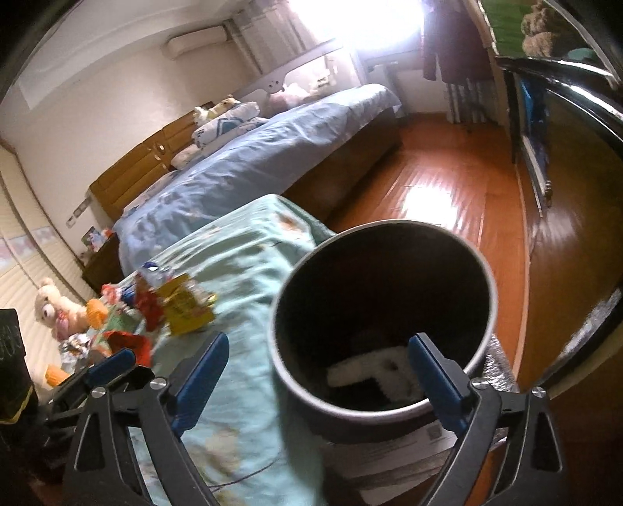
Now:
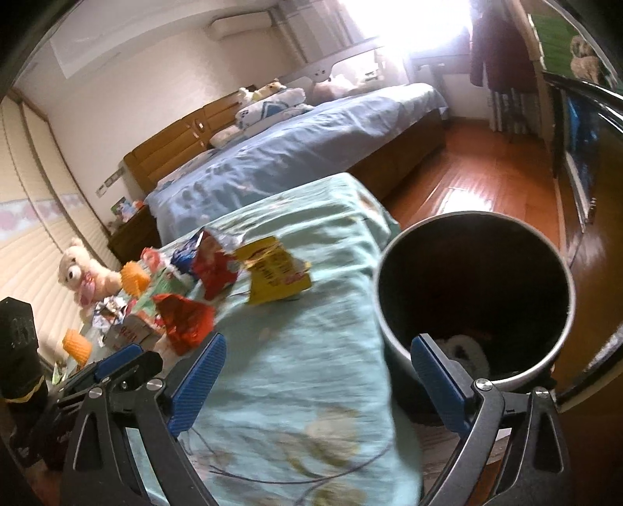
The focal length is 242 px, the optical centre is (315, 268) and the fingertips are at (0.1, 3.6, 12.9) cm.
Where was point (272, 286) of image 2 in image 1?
[186, 319]
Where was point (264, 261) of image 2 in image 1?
[173, 300]
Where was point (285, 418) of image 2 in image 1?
[194, 433]
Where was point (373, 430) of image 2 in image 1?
[253, 448]
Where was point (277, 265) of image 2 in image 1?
[183, 302]
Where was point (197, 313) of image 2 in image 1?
[138, 345]
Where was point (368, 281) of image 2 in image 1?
[266, 309]
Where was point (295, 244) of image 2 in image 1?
[213, 276]
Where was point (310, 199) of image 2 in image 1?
[234, 226]
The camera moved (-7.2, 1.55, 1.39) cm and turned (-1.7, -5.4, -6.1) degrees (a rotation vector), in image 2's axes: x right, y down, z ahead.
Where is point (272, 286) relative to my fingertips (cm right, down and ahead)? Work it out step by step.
Match in image 1: (186, 319)
Lens distortion: too large to triangulate
Estimated depth ≈ 19.7 cm
Right of the camera = (x - centre x) · depth / focal length = (272 - 315) · 19.7 / 242 = -3.5 cm
Down from the camera = (y - centre y) · depth / focal length = (286 - 268) · 19.7 / 242 = 1.5 cm
Offset = (right, down, depth) - fingertips = (-3.5, 1.5, 19.7) - (0.1, 3.6, 12.9) = (-3.6, -2.1, 6.8) cm
Between the fingers? no
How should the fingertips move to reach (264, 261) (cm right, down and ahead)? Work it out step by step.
Match in image 1: (173, 300)
Lens distortion: too large to triangulate
Estimated depth ≈ 19.0 cm
Right of the camera = (x - centre x) · depth / focal length = (264 - 315) · 19.0 / 242 = -4.0 cm
Down from the camera = (y - centre y) · depth / focal length = (261 - 268) · 19.0 / 242 = -0.5 cm
Offset = (right, down, depth) - fingertips = (-4.0, -0.5, 19.0) - (0.1, 3.6, 12.9) = (-4.1, -4.1, 6.1) cm
Between the fingers? no
